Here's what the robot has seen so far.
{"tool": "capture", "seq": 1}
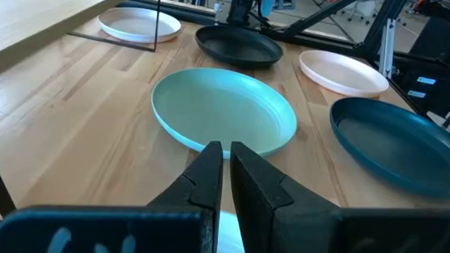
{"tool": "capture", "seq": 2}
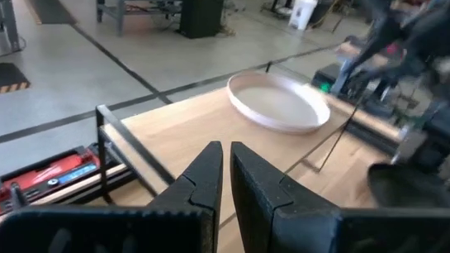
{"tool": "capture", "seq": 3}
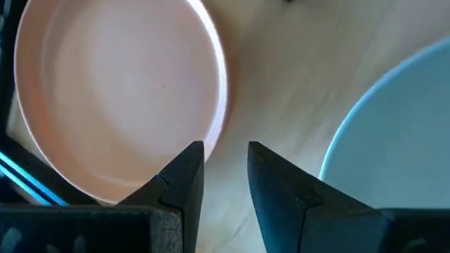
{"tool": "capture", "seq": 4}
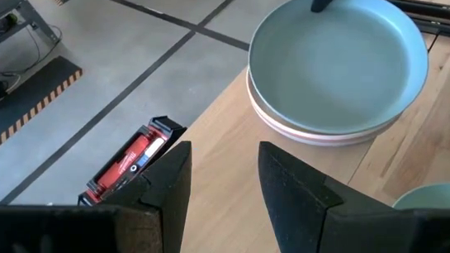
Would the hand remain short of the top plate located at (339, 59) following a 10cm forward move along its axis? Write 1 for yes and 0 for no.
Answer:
1
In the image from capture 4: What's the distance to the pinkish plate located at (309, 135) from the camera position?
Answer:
~28.7cm.
